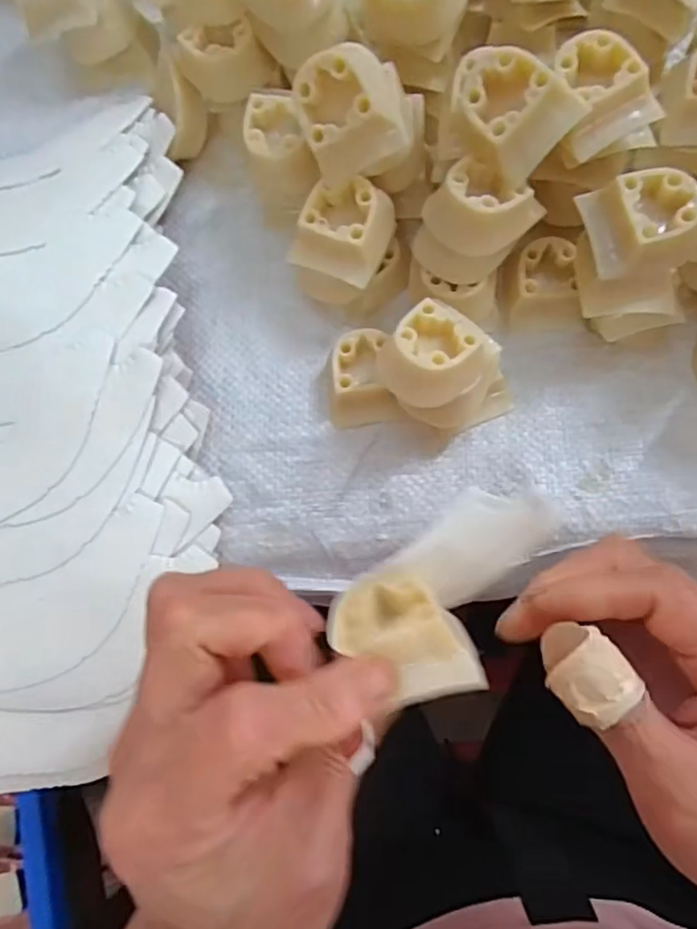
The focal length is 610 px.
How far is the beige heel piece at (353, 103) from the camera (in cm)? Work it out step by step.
Edge pixels: (337, 44), (380, 173)
Physical size ≈ 5.4 cm
Size in the image = √((380 − 337)² + (173 − 44)²) = 136 px
Distance from the camera = focal length × physical size / size in the image = 610 × 5.4 / 136 = 24.2 cm
